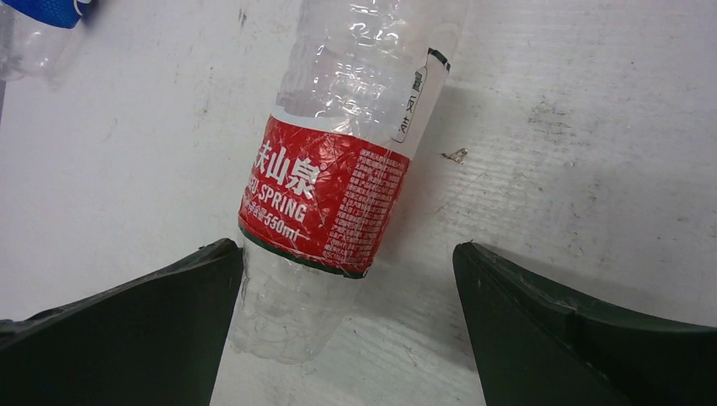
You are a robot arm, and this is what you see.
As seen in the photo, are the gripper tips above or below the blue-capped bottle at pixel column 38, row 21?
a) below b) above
a

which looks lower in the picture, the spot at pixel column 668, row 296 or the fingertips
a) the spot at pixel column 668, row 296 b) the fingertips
a

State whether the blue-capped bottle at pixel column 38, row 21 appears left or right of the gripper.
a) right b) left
b

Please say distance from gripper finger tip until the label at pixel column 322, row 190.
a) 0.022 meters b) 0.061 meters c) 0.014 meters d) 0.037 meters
d

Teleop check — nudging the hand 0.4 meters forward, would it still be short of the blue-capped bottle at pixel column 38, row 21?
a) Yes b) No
b

